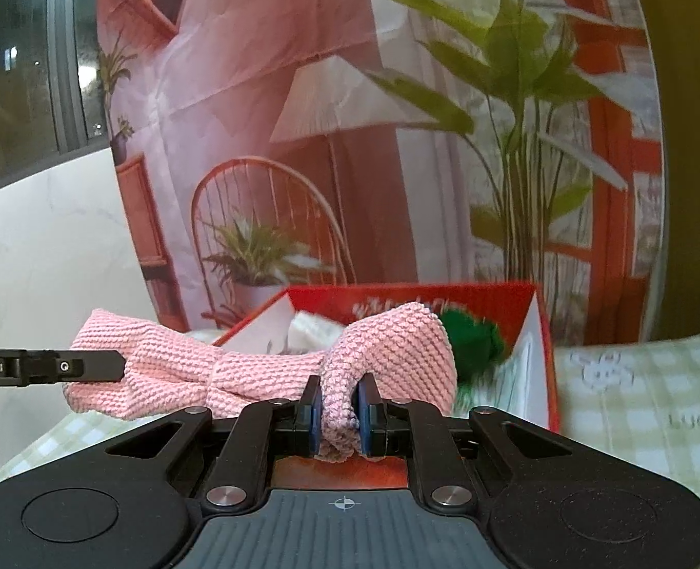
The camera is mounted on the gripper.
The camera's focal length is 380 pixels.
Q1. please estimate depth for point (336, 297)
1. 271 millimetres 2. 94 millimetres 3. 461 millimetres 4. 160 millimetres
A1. 3

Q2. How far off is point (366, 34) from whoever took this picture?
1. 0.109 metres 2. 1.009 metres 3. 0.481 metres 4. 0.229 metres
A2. 3

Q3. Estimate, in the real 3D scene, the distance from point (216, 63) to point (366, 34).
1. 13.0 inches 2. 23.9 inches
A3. 1

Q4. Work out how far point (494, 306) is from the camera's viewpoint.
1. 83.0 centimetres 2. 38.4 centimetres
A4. 2

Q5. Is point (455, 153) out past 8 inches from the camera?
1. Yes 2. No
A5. 1

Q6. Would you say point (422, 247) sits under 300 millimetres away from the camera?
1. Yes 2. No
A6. 2

